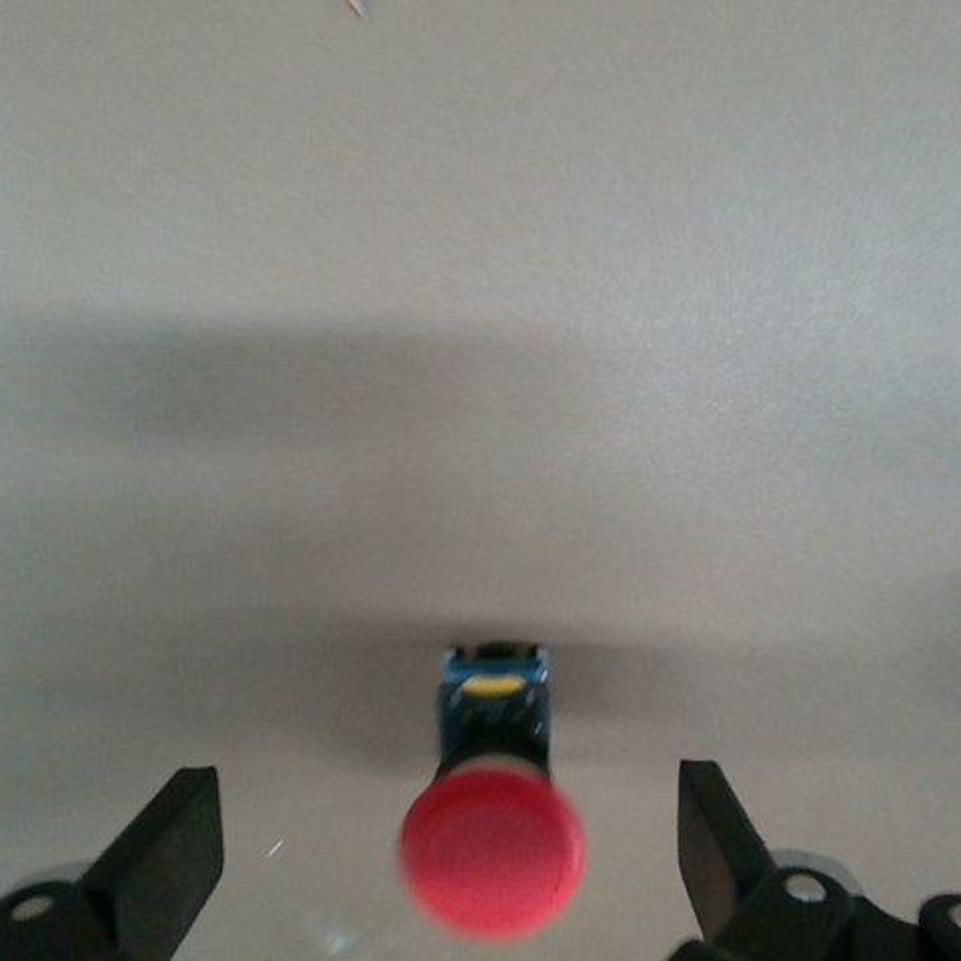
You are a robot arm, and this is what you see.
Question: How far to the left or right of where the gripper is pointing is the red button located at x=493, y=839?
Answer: 8 millimeters to the right

